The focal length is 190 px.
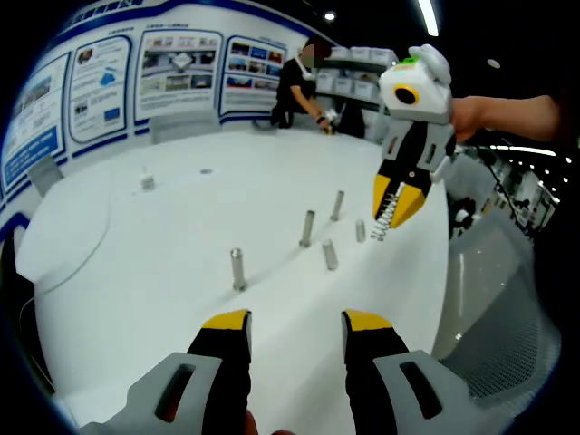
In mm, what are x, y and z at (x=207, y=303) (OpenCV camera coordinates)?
(-94, 90, 185)

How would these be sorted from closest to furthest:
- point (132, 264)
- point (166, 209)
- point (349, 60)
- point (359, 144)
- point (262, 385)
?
point (262, 385)
point (132, 264)
point (166, 209)
point (359, 144)
point (349, 60)

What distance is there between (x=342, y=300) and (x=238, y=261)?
5.14 inches

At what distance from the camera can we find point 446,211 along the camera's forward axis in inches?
20.66

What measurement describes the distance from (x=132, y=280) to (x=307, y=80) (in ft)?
5.389

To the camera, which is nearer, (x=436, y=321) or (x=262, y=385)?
(x=262, y=385)

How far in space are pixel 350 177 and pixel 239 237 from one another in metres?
0.445

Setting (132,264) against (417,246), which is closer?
(132,264)

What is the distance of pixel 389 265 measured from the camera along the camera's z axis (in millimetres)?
276

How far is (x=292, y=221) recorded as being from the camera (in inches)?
13.35

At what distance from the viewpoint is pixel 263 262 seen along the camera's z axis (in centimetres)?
25.1

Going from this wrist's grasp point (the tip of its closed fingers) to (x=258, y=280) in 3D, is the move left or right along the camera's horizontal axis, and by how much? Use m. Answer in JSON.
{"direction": "left", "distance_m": 0.046}

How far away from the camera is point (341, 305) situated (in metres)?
0.208

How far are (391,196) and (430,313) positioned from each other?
0.181m

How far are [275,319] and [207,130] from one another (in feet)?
3.614

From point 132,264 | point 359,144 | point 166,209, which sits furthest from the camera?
point 359,144

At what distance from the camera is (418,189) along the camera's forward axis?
15.5cm

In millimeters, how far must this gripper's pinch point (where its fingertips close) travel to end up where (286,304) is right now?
94

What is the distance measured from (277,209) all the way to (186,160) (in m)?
0.412

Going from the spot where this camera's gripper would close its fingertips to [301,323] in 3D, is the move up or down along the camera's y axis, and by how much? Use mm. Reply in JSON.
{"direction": "down", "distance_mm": 50}

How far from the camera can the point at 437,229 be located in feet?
1.309

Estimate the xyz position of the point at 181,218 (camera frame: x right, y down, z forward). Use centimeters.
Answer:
(-19.6, -0.5, 29.8)

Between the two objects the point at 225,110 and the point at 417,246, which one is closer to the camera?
the point at 417,246

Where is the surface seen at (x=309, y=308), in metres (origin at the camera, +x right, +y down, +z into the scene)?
(0.018, 0.098, 0.201)

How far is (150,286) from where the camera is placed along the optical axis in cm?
18.0

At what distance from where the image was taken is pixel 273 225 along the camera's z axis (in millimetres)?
321

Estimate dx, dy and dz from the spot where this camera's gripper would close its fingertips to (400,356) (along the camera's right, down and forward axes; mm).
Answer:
(38, -6, -62)
